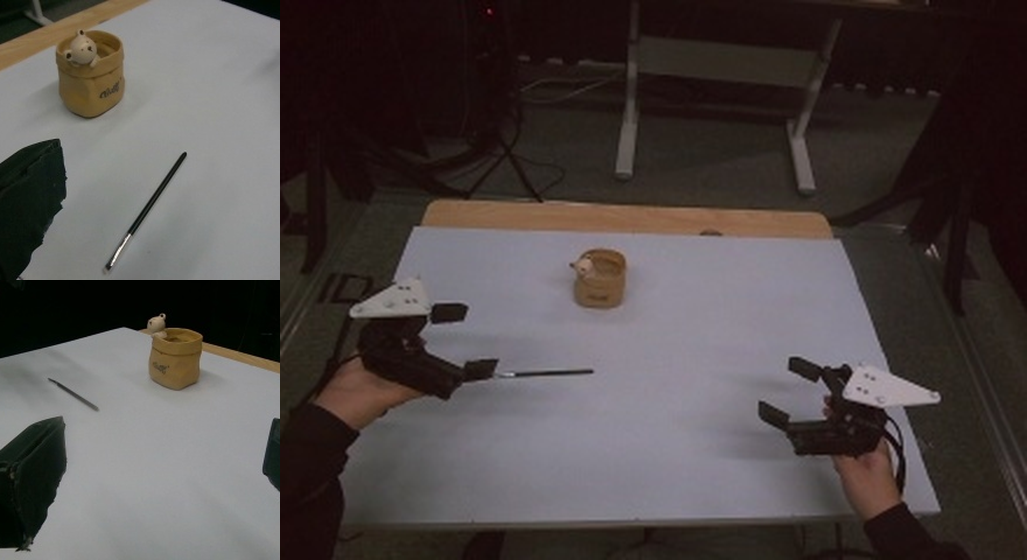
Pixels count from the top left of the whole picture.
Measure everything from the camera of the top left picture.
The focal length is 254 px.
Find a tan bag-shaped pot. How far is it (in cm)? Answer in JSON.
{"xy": [91, 74], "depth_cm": 27.5}
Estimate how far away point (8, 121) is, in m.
0.30
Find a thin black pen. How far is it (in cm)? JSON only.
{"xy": [148, 209], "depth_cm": 24.6}
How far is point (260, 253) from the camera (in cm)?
23.1
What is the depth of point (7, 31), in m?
1.63
